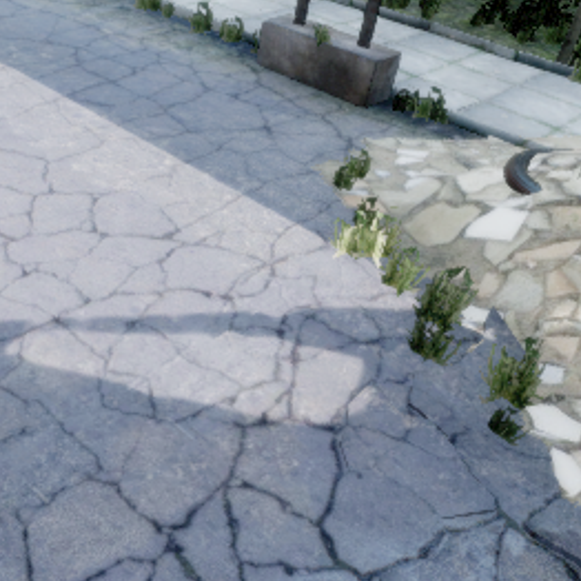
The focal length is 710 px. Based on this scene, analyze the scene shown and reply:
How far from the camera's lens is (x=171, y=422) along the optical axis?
14.4ft

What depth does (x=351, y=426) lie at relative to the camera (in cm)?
462

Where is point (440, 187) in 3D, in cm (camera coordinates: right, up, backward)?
(131, 95, -696)

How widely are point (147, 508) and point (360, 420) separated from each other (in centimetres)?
152

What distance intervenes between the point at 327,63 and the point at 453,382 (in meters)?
5.29

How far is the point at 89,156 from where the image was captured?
6960mm

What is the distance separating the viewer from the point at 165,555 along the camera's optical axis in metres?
3.65

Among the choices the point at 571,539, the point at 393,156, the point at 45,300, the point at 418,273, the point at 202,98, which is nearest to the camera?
the point at 571,539

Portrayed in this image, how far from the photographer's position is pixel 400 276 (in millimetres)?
5871

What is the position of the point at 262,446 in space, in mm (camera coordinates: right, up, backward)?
(-205, -968, -4391)

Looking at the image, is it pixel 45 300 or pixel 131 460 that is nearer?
pixel 131 460

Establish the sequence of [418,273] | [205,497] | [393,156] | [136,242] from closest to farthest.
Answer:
[205,497]
[136,242]
[418,273]
[393,156]

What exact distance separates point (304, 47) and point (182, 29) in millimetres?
2348

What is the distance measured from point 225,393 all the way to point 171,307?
951 millimetres

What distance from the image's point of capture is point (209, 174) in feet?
23.2

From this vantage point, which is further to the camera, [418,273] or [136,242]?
[418,273]

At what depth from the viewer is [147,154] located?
7.20 metres

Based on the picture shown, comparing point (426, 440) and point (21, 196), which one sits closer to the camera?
point (426, 440)

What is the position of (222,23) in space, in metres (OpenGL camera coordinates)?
(-1.06, 3.84, -10.27)

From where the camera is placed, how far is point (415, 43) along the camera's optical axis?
11526 mm

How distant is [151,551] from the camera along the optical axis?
3656mm

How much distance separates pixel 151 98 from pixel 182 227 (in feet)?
9.28

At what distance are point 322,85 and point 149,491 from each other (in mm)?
6597
